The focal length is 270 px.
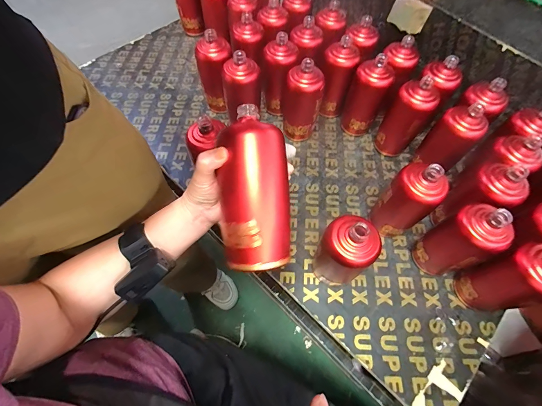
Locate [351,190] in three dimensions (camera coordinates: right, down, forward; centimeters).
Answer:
(18.4, -2.8, 61.6)

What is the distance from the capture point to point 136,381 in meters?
0.311

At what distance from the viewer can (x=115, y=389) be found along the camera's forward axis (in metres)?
0.291

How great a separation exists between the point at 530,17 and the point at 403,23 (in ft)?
2.137

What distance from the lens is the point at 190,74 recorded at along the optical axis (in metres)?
0.801

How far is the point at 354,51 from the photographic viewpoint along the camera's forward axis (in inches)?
23.40

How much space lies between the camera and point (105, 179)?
31.0cm

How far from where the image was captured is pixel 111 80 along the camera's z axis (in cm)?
77.4

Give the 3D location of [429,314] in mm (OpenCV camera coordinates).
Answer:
(291, 206, 496)

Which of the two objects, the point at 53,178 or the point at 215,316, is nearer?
the point at 53,178

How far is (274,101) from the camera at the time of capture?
68.1 cm

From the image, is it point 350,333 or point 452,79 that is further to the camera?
point 452,79

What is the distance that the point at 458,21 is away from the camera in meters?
0.827

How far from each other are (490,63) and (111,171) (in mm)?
1028

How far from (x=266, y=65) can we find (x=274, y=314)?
2.599 feet

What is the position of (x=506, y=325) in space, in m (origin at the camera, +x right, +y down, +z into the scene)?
(0.624, 0.323, 0.713)

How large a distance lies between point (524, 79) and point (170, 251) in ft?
3.338

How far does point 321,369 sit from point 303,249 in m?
0.581

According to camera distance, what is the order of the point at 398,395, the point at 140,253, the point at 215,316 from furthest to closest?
the point at 215,316, the point at 398,395, the point at 140,253

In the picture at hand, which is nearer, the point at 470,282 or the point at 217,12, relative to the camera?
the point at 470,282

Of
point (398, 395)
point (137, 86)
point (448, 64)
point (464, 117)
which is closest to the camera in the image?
point (398, 395)

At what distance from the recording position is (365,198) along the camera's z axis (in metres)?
0.610

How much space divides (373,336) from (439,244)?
0.199 m
